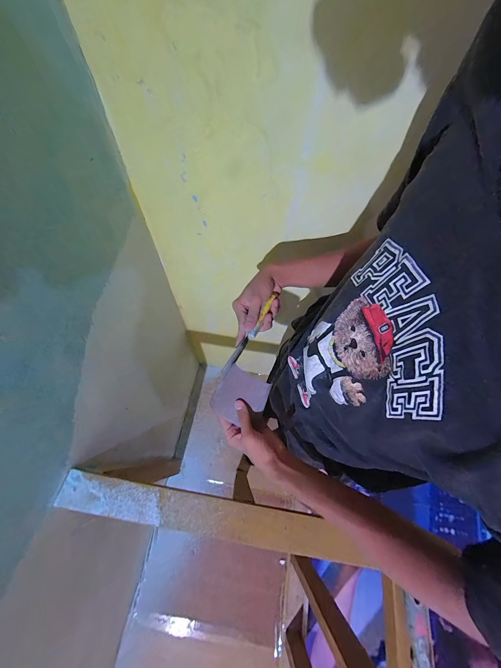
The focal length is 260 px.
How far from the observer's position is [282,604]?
3.643 ft

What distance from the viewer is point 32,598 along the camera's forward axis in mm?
1145

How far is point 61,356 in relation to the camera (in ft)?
1.421

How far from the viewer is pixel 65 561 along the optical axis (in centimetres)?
125.4

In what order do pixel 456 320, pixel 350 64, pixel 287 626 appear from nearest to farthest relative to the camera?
pixel 456 320
pixel 350 64
pixel 287 626

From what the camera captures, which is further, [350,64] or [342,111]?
[342,111]

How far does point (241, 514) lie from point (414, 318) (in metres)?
0.462

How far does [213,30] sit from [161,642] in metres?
1.891

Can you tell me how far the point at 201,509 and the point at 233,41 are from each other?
0.718 m

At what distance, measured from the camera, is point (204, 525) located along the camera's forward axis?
46.8 cm

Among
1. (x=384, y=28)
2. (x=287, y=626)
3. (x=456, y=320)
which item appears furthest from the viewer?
(x=287, y=626)

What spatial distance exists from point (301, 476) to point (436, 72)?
0.568 metres

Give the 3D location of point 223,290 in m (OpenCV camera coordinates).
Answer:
(-0.092, -0.147, 0.871)

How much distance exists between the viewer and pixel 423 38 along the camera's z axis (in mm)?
291

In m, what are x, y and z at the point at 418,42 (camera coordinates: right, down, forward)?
(0.193, -0.335, 0.294)

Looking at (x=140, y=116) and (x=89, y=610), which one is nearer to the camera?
(x=140, y=116)

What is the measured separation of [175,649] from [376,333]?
1.637 metres

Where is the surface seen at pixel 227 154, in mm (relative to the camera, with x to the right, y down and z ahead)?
(-39, -310, 443)

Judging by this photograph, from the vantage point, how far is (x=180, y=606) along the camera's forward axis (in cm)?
112.4

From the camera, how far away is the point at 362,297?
0.279m

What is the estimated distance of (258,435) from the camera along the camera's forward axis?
0.422m

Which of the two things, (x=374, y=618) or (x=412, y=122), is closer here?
(x=412, y=122)

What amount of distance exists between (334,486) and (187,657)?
4.571 ft
